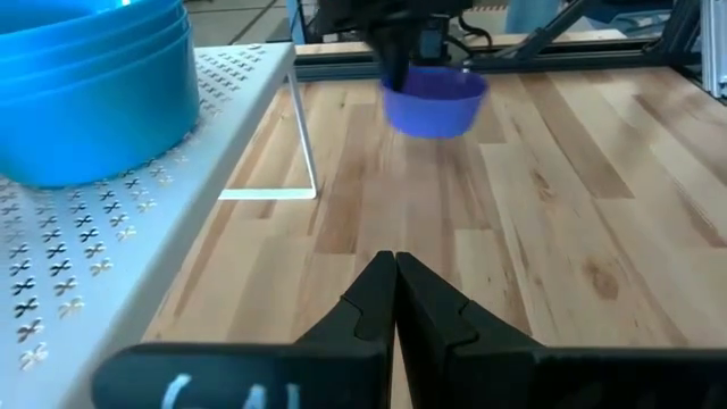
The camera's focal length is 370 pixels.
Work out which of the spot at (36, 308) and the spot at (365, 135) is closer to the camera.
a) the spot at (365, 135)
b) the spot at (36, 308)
b
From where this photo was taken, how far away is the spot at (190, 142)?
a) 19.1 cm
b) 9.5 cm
a
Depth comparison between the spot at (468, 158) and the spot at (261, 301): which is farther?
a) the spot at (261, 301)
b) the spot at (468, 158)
b
